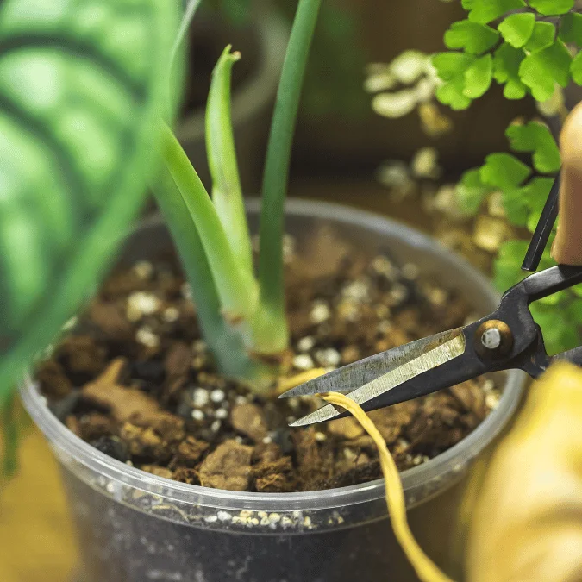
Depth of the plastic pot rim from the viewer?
Estimated at 0.297 meters.

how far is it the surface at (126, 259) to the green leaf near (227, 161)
My estimate is 0.092 meters.

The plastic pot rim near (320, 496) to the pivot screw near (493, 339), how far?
0.061 meters

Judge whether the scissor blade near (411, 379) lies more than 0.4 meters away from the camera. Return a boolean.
false

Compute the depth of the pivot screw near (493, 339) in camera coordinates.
Somewhere near 0.280 meters.

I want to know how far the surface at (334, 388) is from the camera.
0.296 meters or so.

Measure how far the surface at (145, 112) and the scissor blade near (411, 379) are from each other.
I get 0.103 meters.

